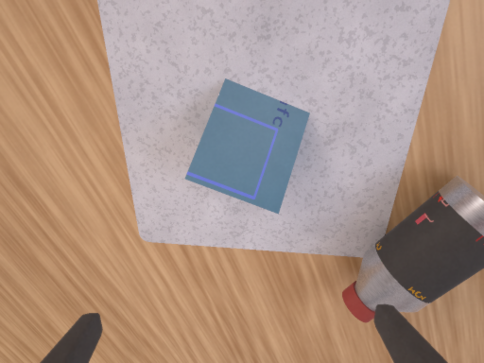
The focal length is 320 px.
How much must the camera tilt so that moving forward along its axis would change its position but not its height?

61°.

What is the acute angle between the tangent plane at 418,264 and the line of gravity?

51°.

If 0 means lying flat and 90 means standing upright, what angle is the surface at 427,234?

61°.

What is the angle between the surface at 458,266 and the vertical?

85°.

